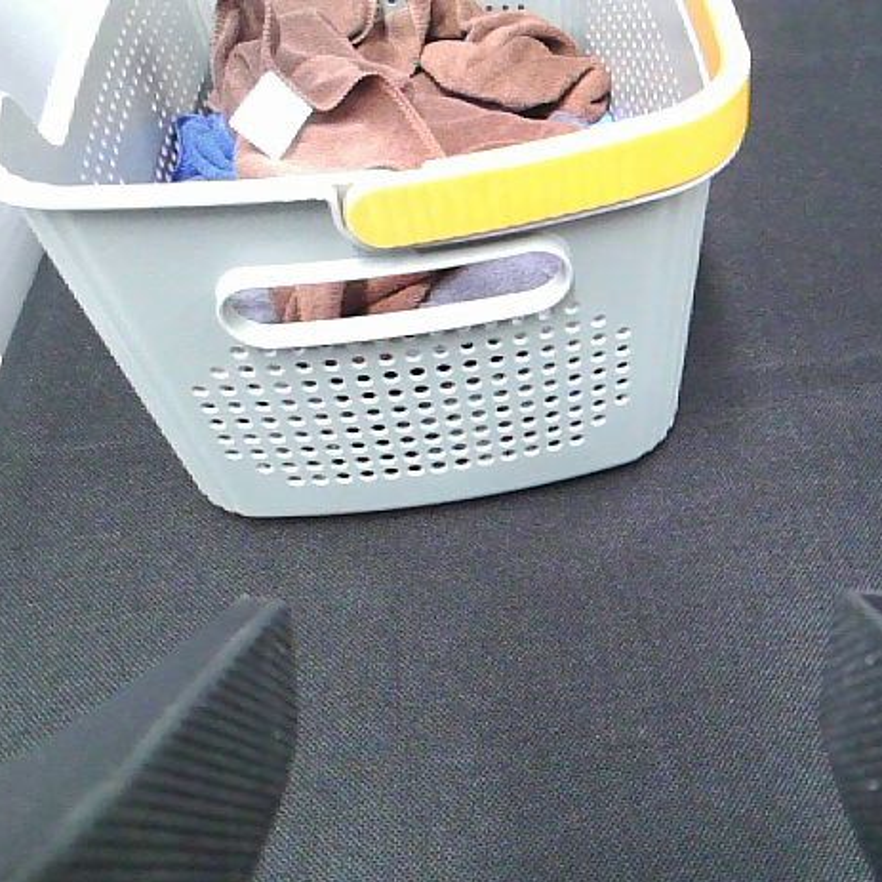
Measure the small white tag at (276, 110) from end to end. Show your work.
True size ~ 3.2 cm
Edges: (251, 142), (293, 90)
Apparent size = sqrt((293 - 251)**2 + (142 - 90)**2) = 67 px
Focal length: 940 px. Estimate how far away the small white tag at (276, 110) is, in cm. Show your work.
Depth = focal length * true size / apparent size = 940 * 3.2 / 67 = 44.9 cm
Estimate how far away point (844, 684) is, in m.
0.113
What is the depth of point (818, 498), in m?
0.434
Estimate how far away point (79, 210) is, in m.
0.287
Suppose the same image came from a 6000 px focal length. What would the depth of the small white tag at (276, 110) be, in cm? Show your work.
Depth = focal length * true size / apparent size = 6000 * 3.2 / 67 = 286.6 cm
